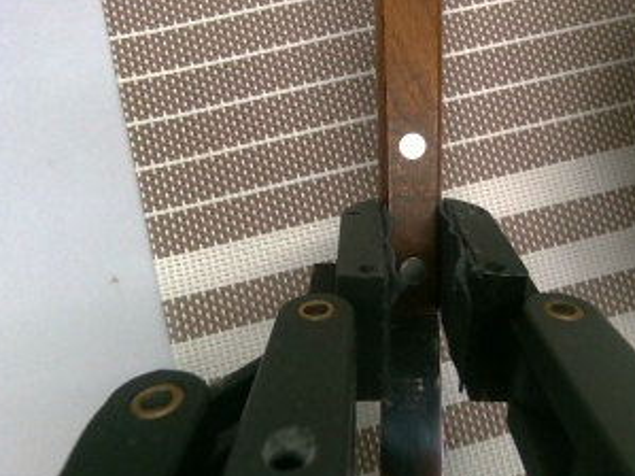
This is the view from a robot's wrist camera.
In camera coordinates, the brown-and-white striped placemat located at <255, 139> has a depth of thirteen centimetres.
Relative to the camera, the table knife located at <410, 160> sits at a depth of nine centimetres.
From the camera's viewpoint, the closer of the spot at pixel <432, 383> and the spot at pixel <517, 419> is the spot at pixel <517, 419>.
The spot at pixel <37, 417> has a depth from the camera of thirteen centimetres.
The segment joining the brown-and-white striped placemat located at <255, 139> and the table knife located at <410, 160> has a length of five centimetres.
